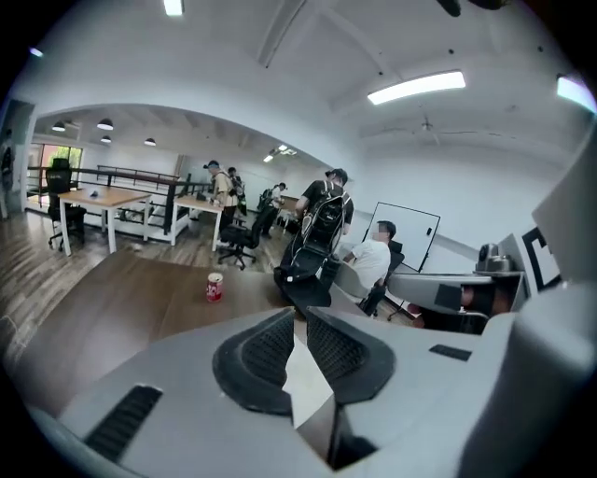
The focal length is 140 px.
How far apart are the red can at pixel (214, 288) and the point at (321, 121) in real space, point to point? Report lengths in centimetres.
Taking depth into account, the red can at pixel (214, 288) and the point at (321, 121) are 315cm apart.
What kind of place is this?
An open, office-like workspace
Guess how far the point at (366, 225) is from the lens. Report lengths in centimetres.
The point at (366, 225) is at a depth of 289cm.
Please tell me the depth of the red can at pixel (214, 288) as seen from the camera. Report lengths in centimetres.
The red can at pixel (214, 288) lies at roughly 41cm from the camera.
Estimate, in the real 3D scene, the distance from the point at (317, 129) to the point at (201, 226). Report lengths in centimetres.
The Euclidean distance from the point at (317, 129) to the point at (201, 226) measures 334cm.
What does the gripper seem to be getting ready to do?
Possibly pick something up from the table
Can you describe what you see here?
A wide fisheye view shows a gripper with dark, textured fingers in front of a brown table with a red can on it. Beyond it, several people are standing around a bright room and one person in a white shirt is seated near a whiteboard. There are also desks, black office chairs and bright ceiling lights.
